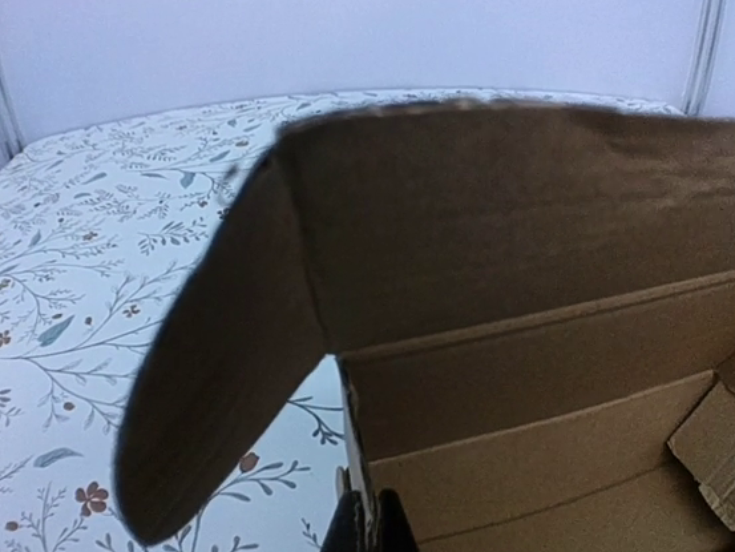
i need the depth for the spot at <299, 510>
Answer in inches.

Somewhere near 6.9 in.

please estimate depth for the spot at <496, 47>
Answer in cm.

That's 60.5 cm.

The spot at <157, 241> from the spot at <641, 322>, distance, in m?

Around 0.335 m.

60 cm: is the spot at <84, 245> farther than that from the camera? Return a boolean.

false

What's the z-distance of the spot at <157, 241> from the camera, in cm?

Depth: 33.6 cm.

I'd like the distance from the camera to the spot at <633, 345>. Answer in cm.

11.9 cm from the camera.

